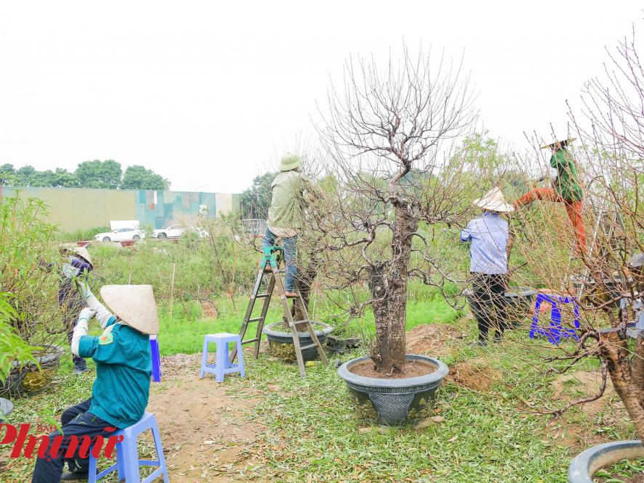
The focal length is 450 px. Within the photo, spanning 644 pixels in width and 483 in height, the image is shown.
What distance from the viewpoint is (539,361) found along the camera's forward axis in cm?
305

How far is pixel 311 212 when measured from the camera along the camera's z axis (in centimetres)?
477

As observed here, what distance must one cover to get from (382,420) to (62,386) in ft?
10.9

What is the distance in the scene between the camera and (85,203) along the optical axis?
2249cm

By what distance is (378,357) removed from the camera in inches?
153

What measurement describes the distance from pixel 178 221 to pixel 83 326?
44.6ft

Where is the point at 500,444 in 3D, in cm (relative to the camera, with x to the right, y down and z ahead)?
(125, 142, 312)

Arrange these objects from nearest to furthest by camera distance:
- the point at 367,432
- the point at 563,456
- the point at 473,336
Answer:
the point at 563,456 → the point at 367,432 → the point at 473,336

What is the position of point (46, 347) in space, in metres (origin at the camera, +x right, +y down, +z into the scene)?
(-2.65, 1.02, 4.37)

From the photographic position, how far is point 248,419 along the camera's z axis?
3.86 metres

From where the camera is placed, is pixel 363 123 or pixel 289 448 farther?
pixel 363 123

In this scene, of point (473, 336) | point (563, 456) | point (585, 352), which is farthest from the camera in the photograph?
point (473, 336)

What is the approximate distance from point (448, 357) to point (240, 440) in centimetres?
234

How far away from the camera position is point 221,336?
503cm

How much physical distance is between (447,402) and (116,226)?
74.7 ft

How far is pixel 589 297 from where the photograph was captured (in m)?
2.43

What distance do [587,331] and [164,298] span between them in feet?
27.1

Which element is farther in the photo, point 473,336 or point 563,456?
point 473,336

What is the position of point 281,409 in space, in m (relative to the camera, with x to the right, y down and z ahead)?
(-0.36, 1.50, 4.01)

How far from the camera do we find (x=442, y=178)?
382 cm

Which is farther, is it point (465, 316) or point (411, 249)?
point (465, 316)

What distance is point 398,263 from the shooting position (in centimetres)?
377

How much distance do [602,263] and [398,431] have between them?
6.71ft
